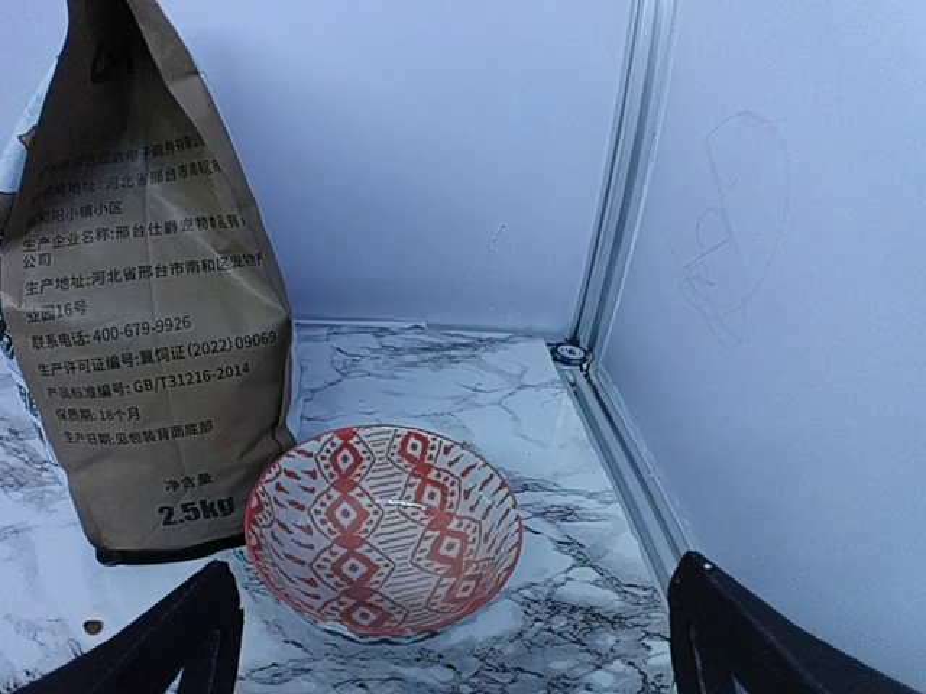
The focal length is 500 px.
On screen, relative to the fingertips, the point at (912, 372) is higher.
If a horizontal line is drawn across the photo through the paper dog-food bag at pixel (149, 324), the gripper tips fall below it.
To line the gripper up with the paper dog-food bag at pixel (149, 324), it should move 4.7 inches to the left and 0.8 inches up.
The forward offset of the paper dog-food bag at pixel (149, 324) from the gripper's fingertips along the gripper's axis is 3.8 inches.
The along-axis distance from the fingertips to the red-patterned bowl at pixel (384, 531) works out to 4.6 inches.
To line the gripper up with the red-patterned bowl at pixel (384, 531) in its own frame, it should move 1.4 inches to the left and 4.2 inches down.
